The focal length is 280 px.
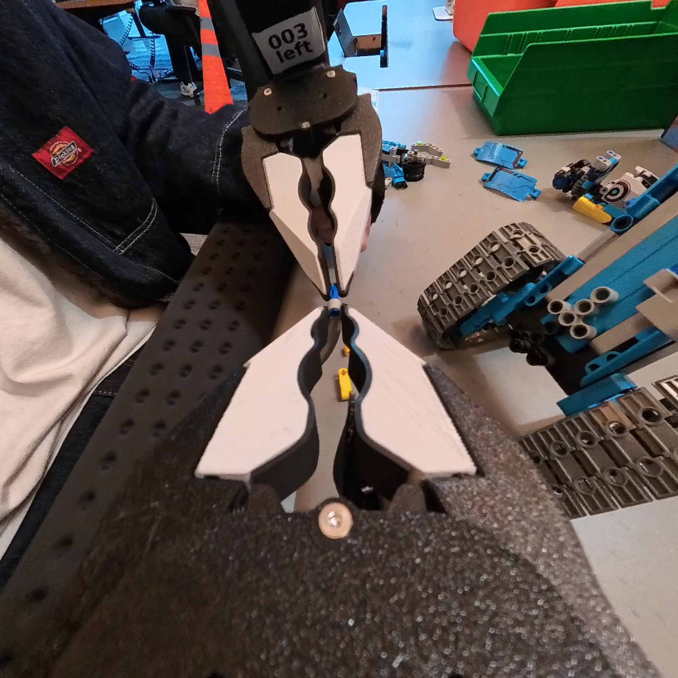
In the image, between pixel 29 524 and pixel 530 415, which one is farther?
pixel 29 524

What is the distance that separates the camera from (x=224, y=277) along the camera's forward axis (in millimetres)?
264

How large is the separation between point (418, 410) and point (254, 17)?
0.722 feet

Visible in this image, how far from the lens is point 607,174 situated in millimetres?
301

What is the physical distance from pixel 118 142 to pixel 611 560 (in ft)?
1.566

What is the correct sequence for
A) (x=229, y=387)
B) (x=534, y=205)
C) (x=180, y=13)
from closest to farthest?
(x=229, y=387), (x=534, y=205), (x=180, y=13)

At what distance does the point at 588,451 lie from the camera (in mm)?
130

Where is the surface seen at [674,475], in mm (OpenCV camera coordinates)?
(130, 53, 110)

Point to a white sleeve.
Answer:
(333, 303)

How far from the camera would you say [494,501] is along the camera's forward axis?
58mm

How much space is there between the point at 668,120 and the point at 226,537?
2.300ft

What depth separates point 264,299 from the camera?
0.250 m

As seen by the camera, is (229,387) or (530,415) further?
(530,415)

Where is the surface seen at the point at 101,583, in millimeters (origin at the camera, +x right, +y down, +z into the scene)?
(-39, 41, 47)

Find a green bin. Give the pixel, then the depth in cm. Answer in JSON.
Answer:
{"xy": [572, 73], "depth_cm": 36.7}

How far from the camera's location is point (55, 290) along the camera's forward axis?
0.827ft

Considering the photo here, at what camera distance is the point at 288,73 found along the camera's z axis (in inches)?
7.55

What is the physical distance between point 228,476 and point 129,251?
0.319 meters

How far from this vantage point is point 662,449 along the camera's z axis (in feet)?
0.373
